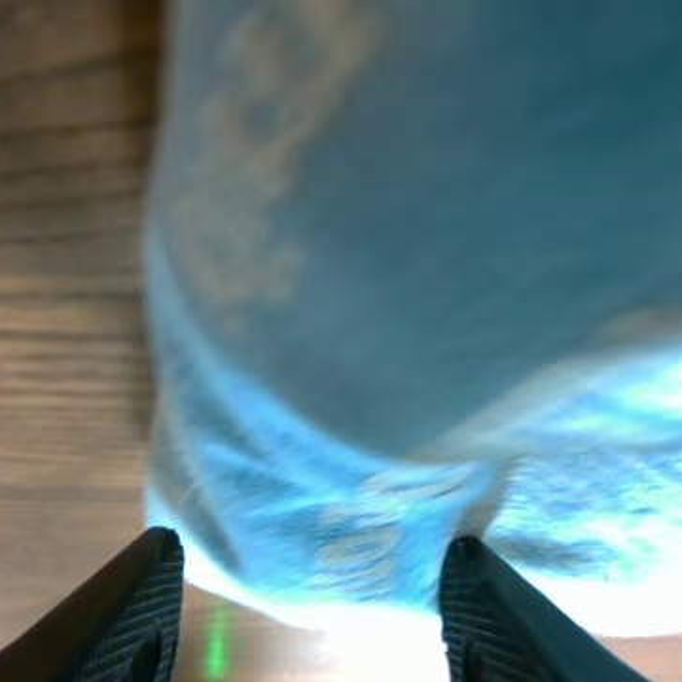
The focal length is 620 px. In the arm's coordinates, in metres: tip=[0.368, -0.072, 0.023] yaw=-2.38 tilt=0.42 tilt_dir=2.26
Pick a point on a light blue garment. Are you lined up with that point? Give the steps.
Light blue garment: pixel (535, 237)
Going straight down, the gripper lands at: (317, 406)
Error right in the image ~ 0.027 m
Error up in the image ~ 0.045 m
Image right, in the arm's axes = (cos(yaw), sin(yaw)) = (cos(-2.38), sin(-2.38)) = (-0.724, -0.690)
Image up, in the arm's axes = (-sin(yaw), cos(yaw)) = (0.690, -0.724)
Move = error right * image right + error up * image up = 0.027 * (-0.724, -0.690) + 0.045 * (0.690, -0.724) = (0.012, -0.051) m
Target = tip + move = (0.368, -0.072) + (0.012, -0.051) = (0.380, -0.123) m
Distance to move = sqrt(0.012**2 + (-0.051)**2) = 0.052 m
Lined up (within 0.02 m)? 0.052 >= 0.02, so no
